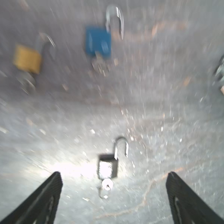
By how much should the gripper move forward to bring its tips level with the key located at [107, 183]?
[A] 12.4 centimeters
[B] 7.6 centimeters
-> B
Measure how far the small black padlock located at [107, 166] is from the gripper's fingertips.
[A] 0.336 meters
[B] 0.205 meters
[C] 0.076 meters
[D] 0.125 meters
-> D
